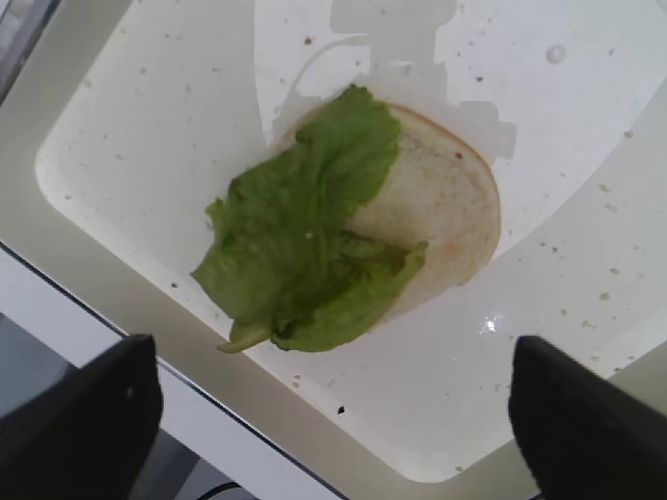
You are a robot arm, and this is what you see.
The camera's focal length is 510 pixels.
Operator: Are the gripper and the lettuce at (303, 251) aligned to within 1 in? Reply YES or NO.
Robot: YES
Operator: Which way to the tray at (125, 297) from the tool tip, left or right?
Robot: left
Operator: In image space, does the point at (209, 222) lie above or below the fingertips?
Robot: above
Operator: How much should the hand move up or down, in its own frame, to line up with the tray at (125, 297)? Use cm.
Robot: down: 2.7 cm
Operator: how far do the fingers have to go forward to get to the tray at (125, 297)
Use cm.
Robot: approximately 8.8 cm
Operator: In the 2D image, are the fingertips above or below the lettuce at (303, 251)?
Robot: below
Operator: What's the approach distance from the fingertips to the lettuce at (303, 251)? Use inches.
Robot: approximately 2.2 in
